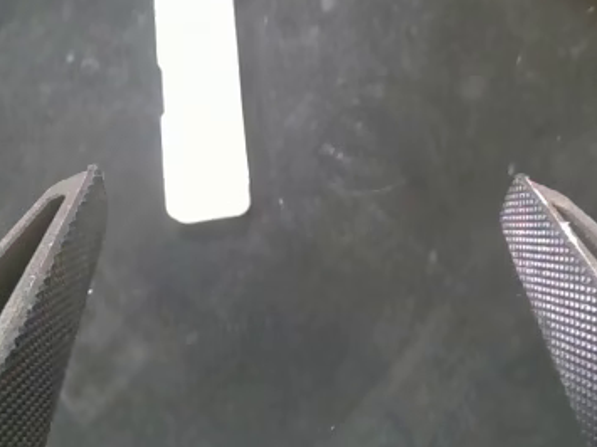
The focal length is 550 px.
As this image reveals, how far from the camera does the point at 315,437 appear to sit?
22.5cm

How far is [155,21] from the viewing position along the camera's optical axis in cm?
27.2

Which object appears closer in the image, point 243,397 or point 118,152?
point 243,397

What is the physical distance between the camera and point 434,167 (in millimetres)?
238

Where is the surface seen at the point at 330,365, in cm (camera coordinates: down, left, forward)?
(5.9, -1.3, 22.9)

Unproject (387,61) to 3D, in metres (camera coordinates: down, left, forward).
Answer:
(-0.074, -0.040, 0.250)

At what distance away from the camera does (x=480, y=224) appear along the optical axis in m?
0.23

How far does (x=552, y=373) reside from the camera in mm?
217

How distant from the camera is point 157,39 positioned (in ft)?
0.88

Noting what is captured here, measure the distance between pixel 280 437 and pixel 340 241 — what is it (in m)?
0.09

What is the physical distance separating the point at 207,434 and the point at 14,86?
20.3 cm

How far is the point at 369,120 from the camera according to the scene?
0.807ft

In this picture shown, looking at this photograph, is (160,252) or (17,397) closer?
(17,397)

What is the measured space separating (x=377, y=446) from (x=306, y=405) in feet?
0.10

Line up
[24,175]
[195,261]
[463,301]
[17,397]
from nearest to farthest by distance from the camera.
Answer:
[17,397] < [463,301] < [195,261] < [24,175]

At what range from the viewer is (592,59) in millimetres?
237

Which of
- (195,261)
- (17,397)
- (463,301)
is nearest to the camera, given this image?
(17,397)

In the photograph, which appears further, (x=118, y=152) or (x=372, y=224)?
(x=118, y=152)

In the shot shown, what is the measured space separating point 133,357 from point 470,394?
144mm

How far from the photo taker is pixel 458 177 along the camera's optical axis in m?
0.24

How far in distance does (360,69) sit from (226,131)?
2.67 inches

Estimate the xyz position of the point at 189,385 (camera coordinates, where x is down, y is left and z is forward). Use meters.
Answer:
(0.071, 0.048, 0.237)

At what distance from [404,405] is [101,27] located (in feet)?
0.77
